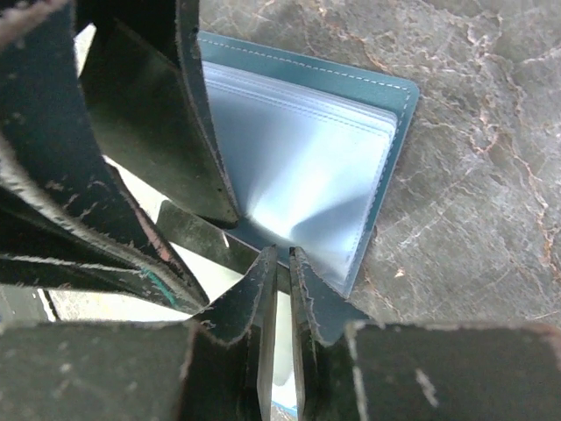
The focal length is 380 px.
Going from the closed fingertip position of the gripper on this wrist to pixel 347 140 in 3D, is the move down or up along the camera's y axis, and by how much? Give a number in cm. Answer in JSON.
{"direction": "up", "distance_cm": 4.3}

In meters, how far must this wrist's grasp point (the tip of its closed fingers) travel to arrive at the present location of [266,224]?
0.018

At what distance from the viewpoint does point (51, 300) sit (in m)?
0.249

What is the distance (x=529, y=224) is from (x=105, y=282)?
0.149 metres

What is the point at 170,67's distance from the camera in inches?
4.27

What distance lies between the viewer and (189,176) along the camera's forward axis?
14.2 centimetres

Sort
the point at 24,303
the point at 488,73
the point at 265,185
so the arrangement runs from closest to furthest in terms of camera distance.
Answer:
the point at 488,73 → the point at 265,185 → the point at 24,303

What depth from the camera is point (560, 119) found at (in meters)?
0.122

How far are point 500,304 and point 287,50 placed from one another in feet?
0.425

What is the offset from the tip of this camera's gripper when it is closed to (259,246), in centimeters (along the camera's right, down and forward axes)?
(-1.0, -0.2, 1.5)

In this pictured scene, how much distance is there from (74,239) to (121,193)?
0.099 feet

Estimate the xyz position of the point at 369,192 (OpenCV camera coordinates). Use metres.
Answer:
(0.033, -0.007, 0.142)

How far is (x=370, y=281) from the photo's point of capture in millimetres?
158

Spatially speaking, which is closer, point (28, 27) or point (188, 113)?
point (28, 27)

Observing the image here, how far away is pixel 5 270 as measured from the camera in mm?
114

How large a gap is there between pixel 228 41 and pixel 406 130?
0.277 ft

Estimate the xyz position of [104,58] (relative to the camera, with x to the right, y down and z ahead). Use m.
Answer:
(-0.051, -0.045, 0.111)

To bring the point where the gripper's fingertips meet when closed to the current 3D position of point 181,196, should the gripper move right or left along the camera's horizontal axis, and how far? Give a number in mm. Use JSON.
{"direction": "left", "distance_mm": 41}

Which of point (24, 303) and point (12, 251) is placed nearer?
point (12, 251)

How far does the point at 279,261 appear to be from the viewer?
4.85 inches

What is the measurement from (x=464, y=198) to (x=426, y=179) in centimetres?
1.5

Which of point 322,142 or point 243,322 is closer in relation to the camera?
point 243,322

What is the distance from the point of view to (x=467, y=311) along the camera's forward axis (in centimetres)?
14.5

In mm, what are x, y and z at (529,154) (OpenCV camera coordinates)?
(85, -19, 127)

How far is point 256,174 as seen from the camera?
15.8cm

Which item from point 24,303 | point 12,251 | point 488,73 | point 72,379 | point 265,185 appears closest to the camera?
point 72,379

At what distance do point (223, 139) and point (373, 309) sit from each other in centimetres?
9.6
